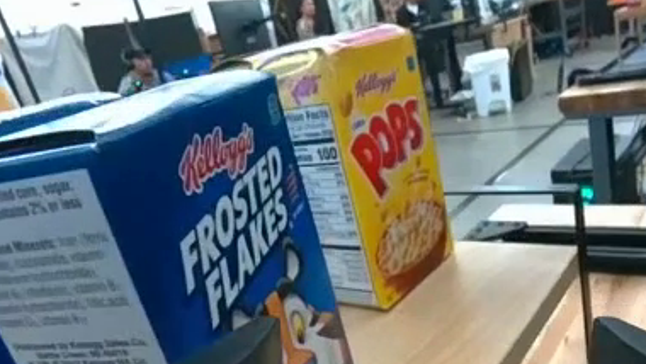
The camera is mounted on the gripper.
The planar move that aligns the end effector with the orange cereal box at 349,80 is 3 centimeters left and 4 centimeters up.
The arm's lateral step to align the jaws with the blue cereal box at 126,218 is 6 centimeters left.
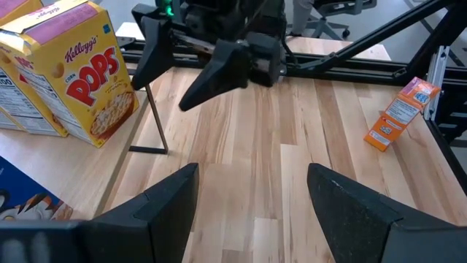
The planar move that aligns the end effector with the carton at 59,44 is 14 centimeters left and 6 centimeters up.
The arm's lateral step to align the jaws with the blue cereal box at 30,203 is 15 centimeters left.
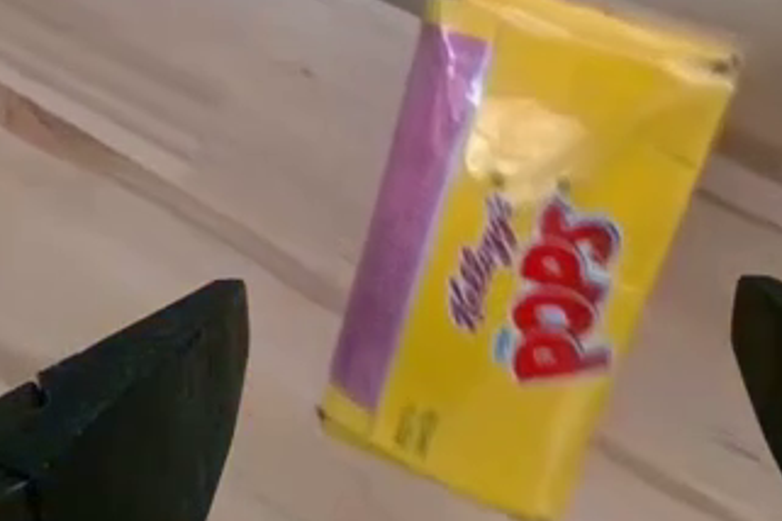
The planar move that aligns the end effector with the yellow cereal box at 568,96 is 1 centimeter right and 3 centimeters up.
